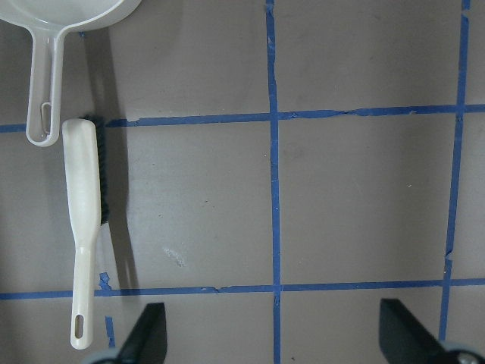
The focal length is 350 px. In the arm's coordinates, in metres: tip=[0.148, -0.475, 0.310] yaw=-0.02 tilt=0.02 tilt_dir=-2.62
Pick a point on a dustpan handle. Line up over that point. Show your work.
Dustpan handle: at (48, 48)
Where the gripper would land: (258, 195)
Offset right in the picture ≈ -0.231 m
Offset up in the picture ≈ 0.180 m
Picture right, in the arm's axes = (cos(yaw), sin(yaw)) = (cos(-0.02), sin(-0.02)) = (1.000, -0.020)
Picture up, in the arm's axes = (-sin(yaw), cos(yaw)) = (0.020, 1.000)
Move = offset right × picture right + offset up × picture up = -0.231 × (1.000, -0.020) + 0.180 × (0.020, 1.000) = (-0.227, 0.185) m
Target = tip + move = (0.148, -0.475) + (-0.227, 0.185) = (-0.079, -0.290) m
Length of the move = √((-0.227)² + 0.185²) = 0.293 m
Lined up before the move (within 0.02 m)? 0.293 ≥ 0.02, so no
